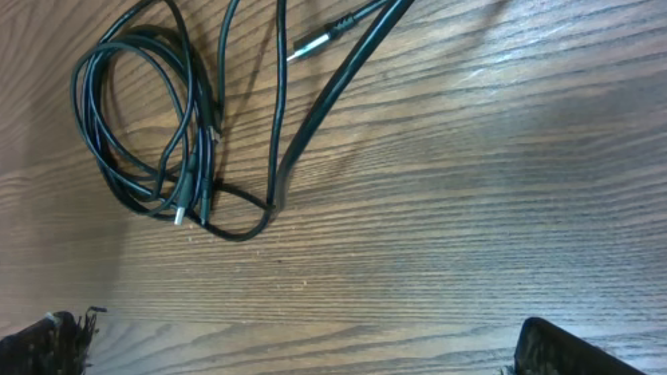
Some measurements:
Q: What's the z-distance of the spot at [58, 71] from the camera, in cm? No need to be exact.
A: That's 34 centimetres.
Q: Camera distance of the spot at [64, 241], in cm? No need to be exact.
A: About 40 centimetres from the camera.
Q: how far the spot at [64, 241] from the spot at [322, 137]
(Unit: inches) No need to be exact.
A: 12 inches
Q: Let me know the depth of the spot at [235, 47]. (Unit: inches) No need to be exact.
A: 10 inches or so.
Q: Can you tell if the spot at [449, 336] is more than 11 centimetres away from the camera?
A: Yes.
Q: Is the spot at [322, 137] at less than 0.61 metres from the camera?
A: Yes.
